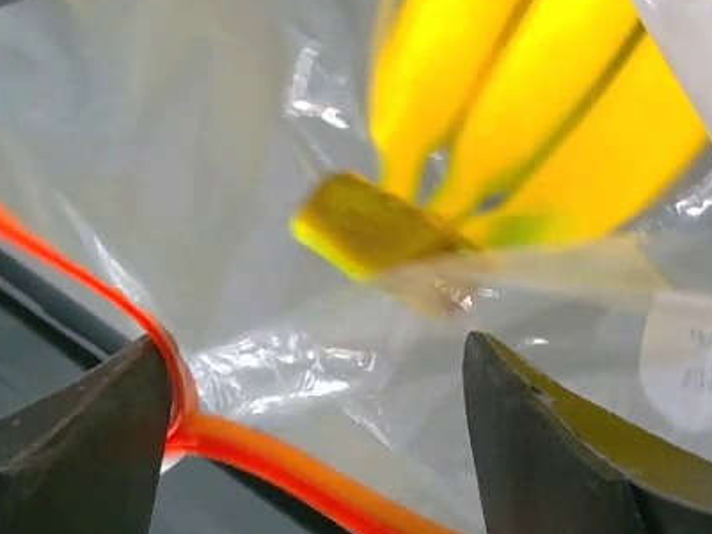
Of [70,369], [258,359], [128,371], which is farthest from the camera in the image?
[70,369]

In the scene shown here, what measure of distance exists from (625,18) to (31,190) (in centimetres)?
32.2

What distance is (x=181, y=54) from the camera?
0.319 meters

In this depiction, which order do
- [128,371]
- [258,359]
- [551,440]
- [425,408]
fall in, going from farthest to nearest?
1. [258,359]
2. [425,408]
3. [128,371]
4. [551,440]

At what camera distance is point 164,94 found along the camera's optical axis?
0.330 metres

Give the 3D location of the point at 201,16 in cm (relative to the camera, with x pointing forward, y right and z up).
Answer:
(30.9, -7.0, 11.3)

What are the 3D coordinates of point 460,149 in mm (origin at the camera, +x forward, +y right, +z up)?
(244, 37, 41)

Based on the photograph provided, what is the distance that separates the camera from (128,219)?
366 millimetres

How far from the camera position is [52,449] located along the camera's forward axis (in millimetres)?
84

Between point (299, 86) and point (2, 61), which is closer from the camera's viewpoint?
point (299, 86)

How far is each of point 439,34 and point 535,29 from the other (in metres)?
0.032

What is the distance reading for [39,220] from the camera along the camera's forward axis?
395mm

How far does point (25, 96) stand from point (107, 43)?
6.8 cm

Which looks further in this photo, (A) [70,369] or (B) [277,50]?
(A) [70,369]

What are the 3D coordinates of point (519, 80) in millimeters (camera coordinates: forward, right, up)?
(230, 54, 62)

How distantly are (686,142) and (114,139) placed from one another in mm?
264

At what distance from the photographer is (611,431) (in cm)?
9.4

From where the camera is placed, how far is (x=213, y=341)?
0.371 meters

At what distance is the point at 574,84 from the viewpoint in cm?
22.4

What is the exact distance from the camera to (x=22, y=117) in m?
0.373

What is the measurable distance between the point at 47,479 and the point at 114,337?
13.43 inches

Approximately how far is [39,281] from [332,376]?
19.6 centimetres

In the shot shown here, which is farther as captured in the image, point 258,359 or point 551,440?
point 258,359
